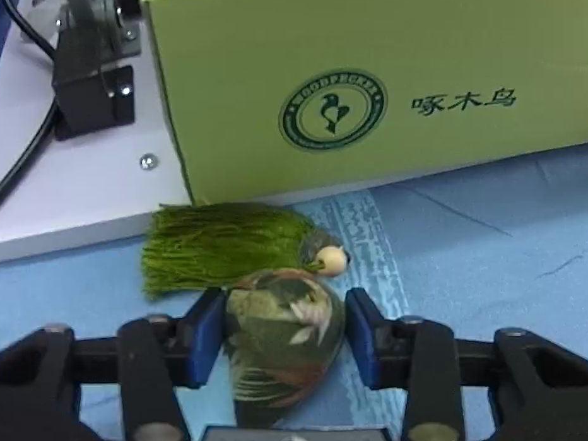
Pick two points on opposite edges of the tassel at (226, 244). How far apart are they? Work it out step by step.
Real size ≈ 7.2 cm
Edges: (140, 255), (326, 232)
Size in the image = sqrt((326 - 140)^2 + (255 - 232)^2) = 187 px
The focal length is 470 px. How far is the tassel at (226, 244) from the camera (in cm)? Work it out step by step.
Distance = focal length * real size / size in the image = 470 * 7.2 / 187 = 18.1 cm
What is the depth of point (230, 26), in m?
0.116
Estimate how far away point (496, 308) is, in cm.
17.3
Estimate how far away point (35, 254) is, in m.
0.174
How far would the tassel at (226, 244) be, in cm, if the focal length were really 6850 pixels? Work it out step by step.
Distance = focal length * real size / size in the image = 6850 * 7.2 / 187 = 263.7 cm
